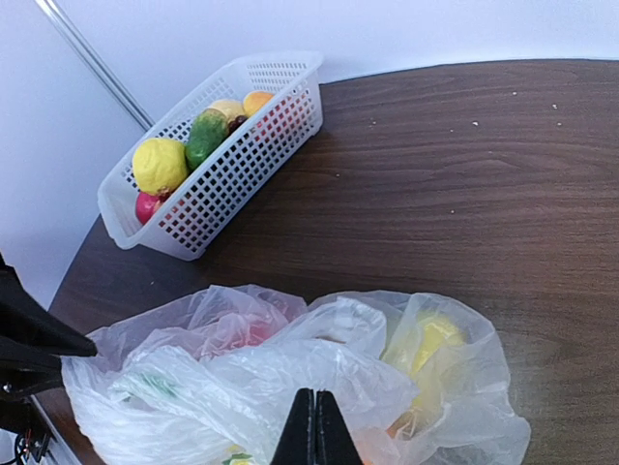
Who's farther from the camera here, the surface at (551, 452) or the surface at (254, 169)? The surface at (254, 169).
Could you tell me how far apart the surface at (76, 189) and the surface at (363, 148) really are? 702 mm.
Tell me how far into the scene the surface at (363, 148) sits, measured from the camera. 404 mm.
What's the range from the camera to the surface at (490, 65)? 403 mm.
